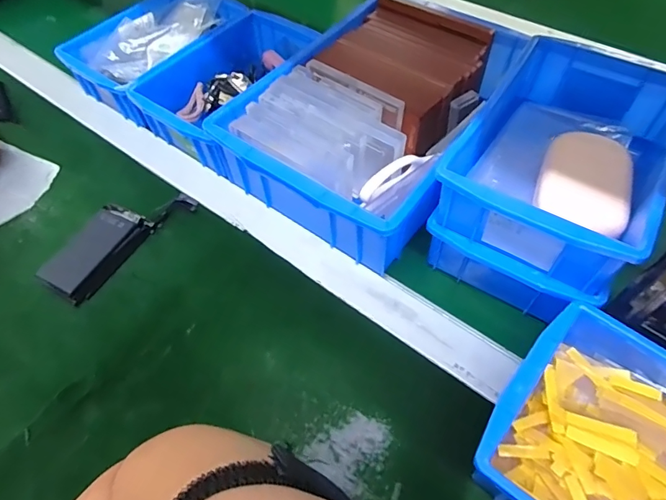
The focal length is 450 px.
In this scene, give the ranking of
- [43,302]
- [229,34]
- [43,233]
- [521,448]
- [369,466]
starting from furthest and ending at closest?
1. [229,34]
2. [43,233]
3. [43,302]
4. [369,466]
5. [521,448]

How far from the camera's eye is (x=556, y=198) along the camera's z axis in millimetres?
323

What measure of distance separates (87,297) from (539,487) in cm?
37.1

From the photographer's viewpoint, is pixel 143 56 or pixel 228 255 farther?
pixel 143 56

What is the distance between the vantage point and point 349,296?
386mm

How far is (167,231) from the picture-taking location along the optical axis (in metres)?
0.43

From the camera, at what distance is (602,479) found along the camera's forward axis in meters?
0.28

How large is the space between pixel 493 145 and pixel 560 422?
8.43 inches

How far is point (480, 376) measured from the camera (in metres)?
0.34

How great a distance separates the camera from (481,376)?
1.129 feet

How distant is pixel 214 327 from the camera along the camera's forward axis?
1.241ft

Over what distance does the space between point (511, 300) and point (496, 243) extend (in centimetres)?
6.9

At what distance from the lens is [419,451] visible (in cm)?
32.1

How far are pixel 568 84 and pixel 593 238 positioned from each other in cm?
19.3

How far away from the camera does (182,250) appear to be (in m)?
0.42

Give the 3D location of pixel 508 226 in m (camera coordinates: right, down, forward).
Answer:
(0.120, -0.017, 0.312)

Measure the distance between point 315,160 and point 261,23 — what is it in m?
0.28

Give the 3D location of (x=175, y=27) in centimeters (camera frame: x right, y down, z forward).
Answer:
(-19.6, -27.7, 54.7)

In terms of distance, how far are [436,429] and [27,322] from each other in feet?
1.13

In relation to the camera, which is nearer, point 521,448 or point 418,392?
point 521,448

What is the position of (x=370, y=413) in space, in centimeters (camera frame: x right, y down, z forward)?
(2.7, 11.8, 33.6)

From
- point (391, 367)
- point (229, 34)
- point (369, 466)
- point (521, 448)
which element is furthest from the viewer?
point (229, 34)

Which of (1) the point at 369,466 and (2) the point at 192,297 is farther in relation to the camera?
(2) the point at 192,297
